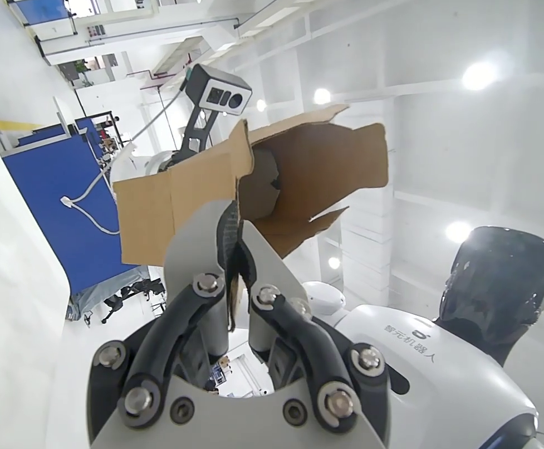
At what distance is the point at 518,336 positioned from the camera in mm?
492

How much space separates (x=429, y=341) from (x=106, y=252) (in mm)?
1162

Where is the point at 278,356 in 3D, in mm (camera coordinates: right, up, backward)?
(2, -42, -84)

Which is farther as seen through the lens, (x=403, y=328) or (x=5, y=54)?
(x=5, y=54)

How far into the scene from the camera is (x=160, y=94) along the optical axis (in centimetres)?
652.4

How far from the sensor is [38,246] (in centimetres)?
43.4

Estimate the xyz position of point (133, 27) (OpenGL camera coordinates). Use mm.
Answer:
(-2749, 3966, -4872)

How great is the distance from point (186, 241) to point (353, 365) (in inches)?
2.74

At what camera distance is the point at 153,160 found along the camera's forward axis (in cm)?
33.0

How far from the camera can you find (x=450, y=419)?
1.075 ft

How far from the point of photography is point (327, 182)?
19.7 centimetres

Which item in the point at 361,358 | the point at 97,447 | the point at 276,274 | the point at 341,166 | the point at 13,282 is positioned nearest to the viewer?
the point at 97,447

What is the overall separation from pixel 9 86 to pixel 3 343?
3915 millimetres

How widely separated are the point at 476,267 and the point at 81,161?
1202mm

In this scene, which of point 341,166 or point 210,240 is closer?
point 210,240

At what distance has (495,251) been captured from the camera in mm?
521

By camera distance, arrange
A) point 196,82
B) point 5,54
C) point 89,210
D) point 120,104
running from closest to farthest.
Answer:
point 196,82, point 89,210, point 5,54, point 120,104

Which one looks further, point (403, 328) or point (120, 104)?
point (120, 104)

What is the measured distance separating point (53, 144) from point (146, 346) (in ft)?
3.713

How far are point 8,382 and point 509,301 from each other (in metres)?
0.734

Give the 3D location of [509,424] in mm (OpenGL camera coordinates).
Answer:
(293, -244, -326)

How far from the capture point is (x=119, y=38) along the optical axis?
4.859 metres

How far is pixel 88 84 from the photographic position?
5623 millimetres
